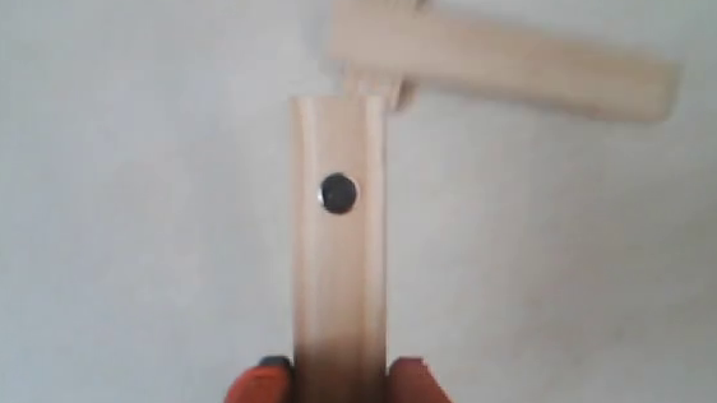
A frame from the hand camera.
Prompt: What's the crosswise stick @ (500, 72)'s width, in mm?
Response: Around 21 millimetres

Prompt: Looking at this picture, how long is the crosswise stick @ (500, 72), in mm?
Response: Around 101 millimetres

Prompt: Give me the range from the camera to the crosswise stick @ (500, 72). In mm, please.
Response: Around 186 millimetres

